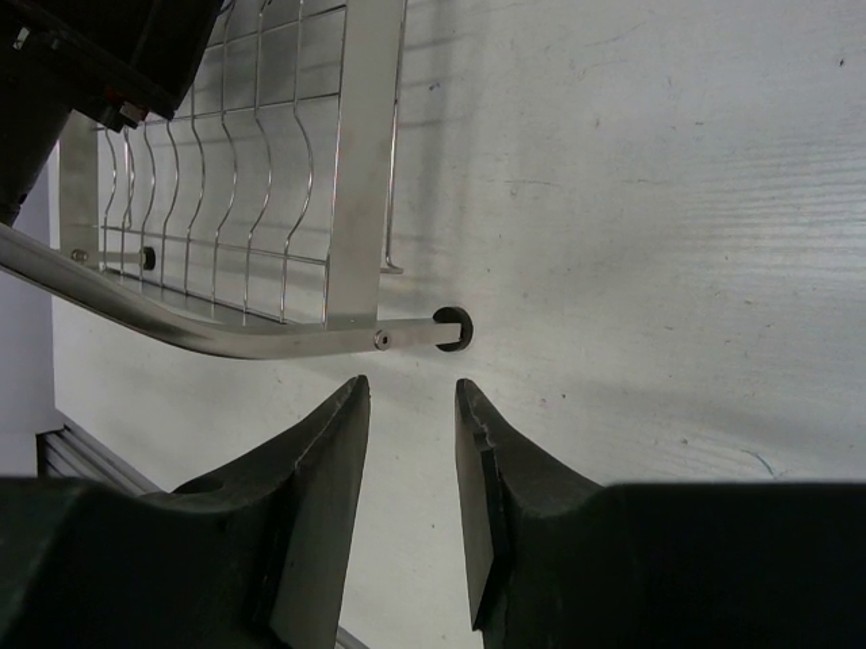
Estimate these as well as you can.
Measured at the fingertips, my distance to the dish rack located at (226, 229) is 329 millimetres.
